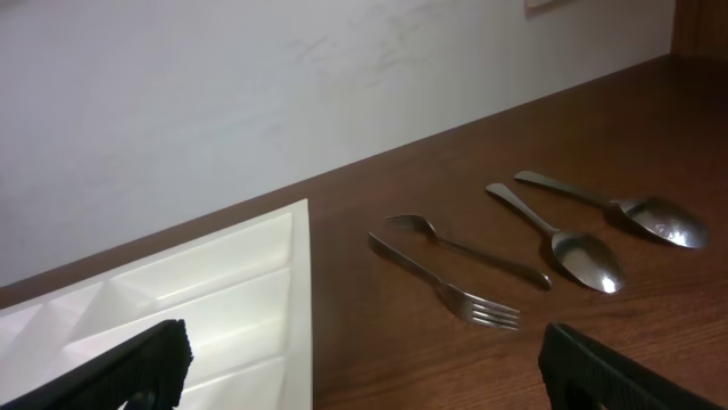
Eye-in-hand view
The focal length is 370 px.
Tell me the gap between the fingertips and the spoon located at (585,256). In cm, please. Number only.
26.5
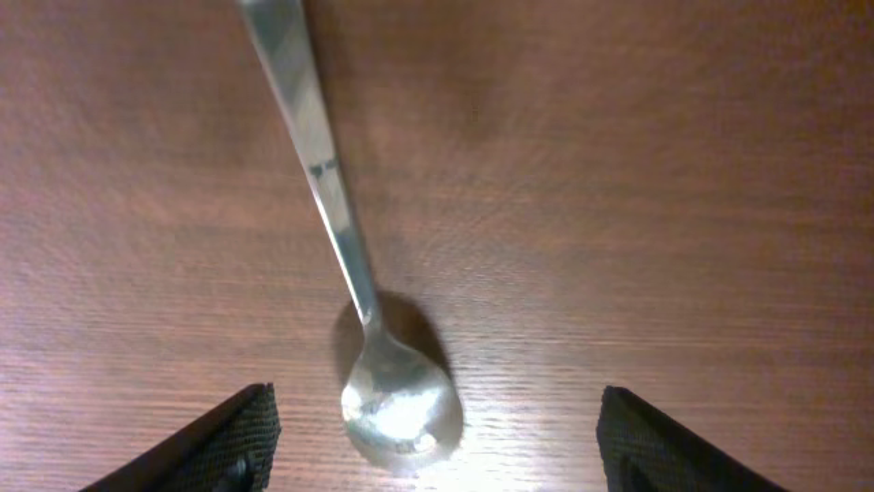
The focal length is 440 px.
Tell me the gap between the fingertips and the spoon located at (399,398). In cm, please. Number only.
6.1
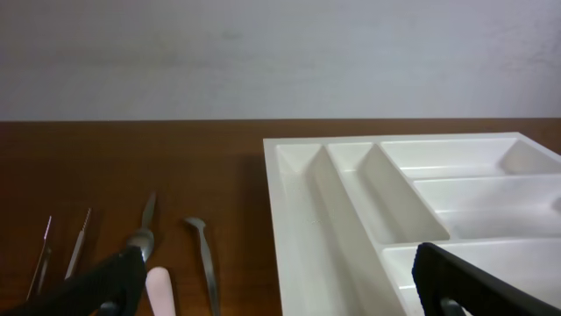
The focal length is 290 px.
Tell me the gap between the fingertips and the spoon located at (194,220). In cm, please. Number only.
27.7
